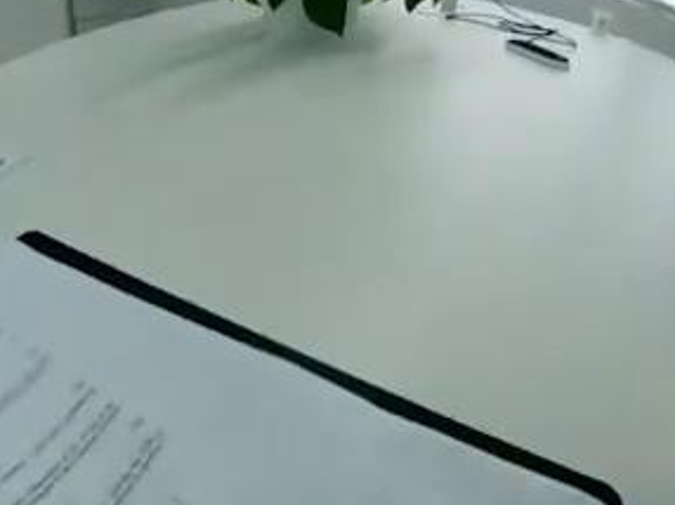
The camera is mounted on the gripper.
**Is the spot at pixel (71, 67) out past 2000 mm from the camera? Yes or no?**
no

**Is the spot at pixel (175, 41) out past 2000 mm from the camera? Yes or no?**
no

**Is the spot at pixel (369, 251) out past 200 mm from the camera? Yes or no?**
yes

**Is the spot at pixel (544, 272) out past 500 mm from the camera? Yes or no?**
no

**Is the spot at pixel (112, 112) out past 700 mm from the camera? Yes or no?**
no

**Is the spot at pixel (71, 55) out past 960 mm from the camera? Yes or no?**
no

